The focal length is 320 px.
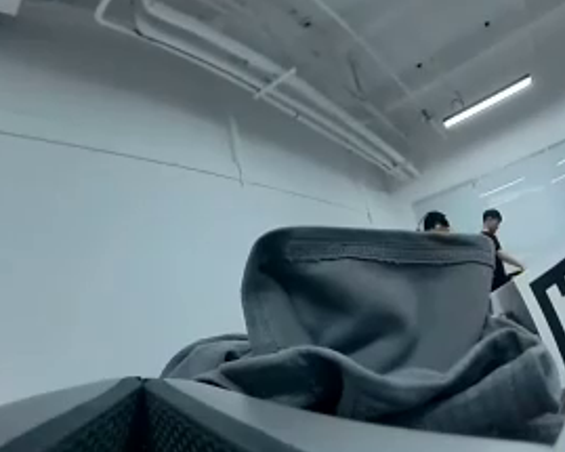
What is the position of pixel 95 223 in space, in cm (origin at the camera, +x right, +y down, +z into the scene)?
(-93.5, -1.0, 142.0)

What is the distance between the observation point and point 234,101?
2870 mm

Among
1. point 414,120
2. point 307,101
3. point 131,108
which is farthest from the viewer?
point 414,120

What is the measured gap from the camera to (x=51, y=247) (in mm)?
1191

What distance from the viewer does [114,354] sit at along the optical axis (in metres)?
1.306

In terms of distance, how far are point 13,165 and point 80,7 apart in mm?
1388

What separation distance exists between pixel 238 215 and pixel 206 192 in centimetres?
32.1

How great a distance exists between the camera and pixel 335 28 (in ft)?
11.379

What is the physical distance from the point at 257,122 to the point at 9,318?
267.8cm

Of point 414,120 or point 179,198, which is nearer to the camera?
point 179,198

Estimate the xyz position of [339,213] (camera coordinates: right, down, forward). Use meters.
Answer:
(0.636, -0.140, 3.783)

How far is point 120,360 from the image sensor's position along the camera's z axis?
1324mm

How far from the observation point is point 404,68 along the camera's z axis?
14.714 ft

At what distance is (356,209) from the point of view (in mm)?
4244

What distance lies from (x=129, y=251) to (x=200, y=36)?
1.460 metres

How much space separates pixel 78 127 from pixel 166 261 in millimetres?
953

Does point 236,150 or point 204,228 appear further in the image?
point 236,150

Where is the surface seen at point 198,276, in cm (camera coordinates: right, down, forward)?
(-49.5, 31.2, 188.6)

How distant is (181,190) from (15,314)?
1.271m

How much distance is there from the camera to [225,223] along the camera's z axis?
2235 millimetres

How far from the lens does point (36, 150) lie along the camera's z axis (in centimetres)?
124.5

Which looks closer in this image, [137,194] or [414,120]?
[137,194]

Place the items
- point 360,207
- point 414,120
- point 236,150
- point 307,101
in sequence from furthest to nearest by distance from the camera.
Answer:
point 414,120
point 360,207
point 307,101
point 236,150
